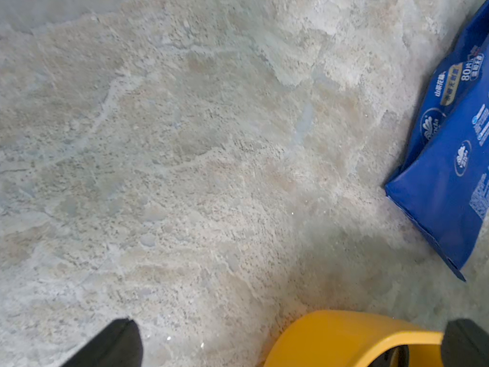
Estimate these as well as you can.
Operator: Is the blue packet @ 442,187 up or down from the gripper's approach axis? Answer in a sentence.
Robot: In the gripper's frame, pointing straight at the blue packet @ 442,187 requires the gripper to move down.
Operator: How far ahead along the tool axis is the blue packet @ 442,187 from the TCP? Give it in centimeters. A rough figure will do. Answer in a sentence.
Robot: Depth-wise, along the approach, the blue packet @ 442,187 lies in front of the fingers by 15 cm.
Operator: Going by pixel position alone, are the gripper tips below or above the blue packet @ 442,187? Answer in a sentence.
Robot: In the picture, the gripper tips are below the blue packet @ 442,187.
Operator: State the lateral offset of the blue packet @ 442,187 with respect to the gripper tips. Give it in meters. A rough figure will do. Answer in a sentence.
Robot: The lateral shift required before the jaws line up with the blue packet @ 442,187 is 0.12 m right.
